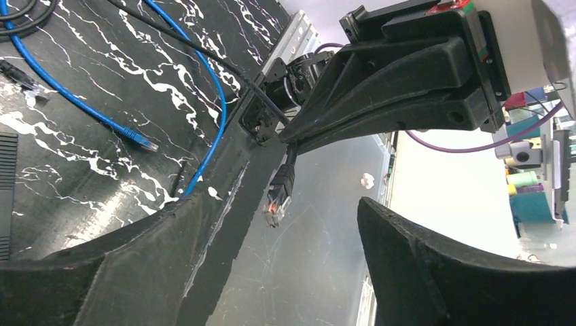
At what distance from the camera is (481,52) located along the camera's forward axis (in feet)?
0.450

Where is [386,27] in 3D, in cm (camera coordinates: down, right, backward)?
(-7.5, 5.7, -15.9)

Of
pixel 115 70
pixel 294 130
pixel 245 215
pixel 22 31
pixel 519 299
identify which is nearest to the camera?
pixel 519 299

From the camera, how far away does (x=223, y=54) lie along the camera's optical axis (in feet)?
1.636

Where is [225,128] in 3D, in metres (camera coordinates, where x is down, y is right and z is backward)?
(-0.061, -0.093, -0.475)

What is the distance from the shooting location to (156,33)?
0.407m

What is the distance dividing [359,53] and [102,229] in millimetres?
310

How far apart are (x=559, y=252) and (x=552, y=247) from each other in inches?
1.90

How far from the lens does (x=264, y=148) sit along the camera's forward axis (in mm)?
533

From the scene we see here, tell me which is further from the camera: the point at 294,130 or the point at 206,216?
the point at 206,216

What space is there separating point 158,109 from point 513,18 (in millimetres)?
375

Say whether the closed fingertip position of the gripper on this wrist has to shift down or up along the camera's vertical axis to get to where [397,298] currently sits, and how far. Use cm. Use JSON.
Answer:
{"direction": "down", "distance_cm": 2.6}

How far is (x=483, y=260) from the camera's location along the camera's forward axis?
0.068 meters

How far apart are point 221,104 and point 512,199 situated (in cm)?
257.5

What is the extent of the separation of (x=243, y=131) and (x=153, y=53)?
17.9 centimetres

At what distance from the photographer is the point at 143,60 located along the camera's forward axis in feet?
1.268

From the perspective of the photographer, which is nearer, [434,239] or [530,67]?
[434,239]

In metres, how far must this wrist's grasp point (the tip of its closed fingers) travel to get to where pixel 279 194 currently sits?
0.004

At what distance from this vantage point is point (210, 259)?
0.409 metres

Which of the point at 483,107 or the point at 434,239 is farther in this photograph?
the point at 483,107

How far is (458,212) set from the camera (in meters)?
2.271

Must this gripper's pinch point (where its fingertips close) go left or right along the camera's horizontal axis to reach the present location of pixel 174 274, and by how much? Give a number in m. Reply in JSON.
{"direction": "left", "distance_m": 0.039}

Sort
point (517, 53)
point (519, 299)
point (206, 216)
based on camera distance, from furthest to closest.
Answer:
point (206, 216) > point (517, 53) > point (519, 299)

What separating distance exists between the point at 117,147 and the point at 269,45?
38.0cm

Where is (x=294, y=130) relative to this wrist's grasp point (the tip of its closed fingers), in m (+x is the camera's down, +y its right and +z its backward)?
(-0.042, 0.010, -0.053)

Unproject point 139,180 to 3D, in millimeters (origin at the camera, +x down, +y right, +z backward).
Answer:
(18, -174, -356)

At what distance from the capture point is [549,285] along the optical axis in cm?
4.5
